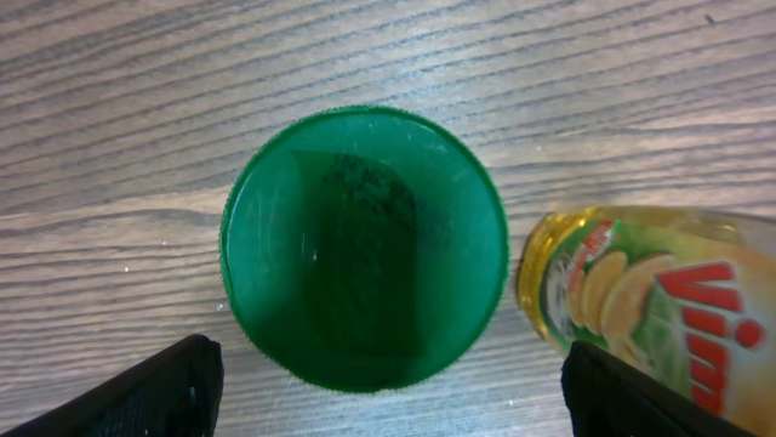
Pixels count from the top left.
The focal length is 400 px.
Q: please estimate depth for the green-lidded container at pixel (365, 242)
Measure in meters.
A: 0.09
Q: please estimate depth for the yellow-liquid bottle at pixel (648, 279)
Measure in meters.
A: 0.10
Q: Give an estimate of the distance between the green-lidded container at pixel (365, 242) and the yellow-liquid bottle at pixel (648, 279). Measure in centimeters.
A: 7
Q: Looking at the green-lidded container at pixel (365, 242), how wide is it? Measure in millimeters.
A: 64
